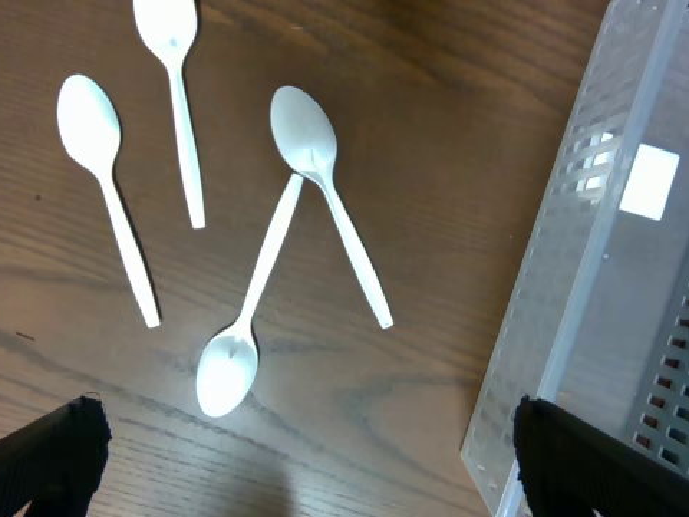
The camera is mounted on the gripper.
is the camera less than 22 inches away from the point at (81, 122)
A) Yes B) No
A
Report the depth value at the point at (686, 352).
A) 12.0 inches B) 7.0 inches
A
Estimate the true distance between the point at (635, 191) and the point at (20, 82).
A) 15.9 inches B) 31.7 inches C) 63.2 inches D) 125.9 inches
A
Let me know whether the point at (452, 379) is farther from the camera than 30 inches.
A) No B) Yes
A
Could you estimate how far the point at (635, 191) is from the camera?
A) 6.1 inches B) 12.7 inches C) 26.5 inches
B
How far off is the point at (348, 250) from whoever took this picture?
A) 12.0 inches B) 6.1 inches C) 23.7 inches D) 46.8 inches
A
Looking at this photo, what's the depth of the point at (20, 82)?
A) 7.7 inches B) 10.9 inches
B
